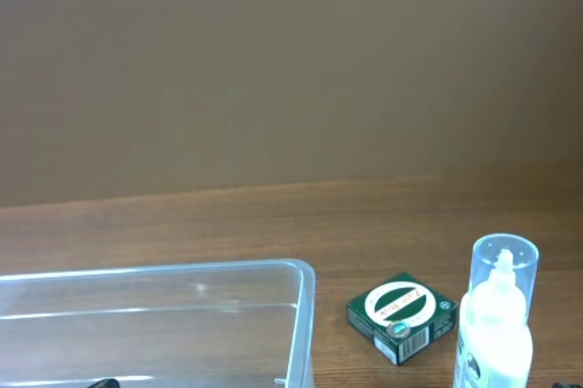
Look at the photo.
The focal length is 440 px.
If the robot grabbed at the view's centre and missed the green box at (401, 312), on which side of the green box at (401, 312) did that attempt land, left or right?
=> left
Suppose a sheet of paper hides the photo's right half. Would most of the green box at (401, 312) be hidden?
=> yes
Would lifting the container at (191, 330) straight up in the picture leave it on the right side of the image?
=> no
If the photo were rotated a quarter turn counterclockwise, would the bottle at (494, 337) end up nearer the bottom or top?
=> top
